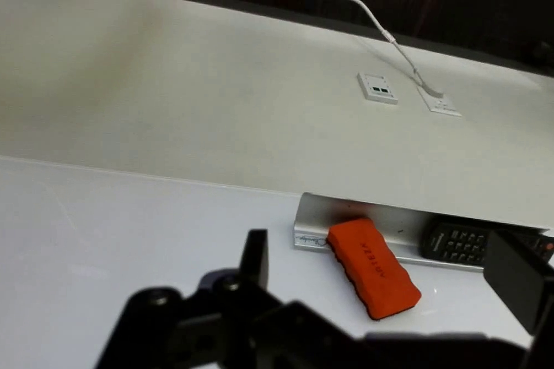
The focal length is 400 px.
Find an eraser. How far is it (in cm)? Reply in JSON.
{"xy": [388, 292], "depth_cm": 40.3}
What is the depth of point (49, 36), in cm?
72.9
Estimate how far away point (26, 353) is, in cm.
32.3
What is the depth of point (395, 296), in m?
0.40
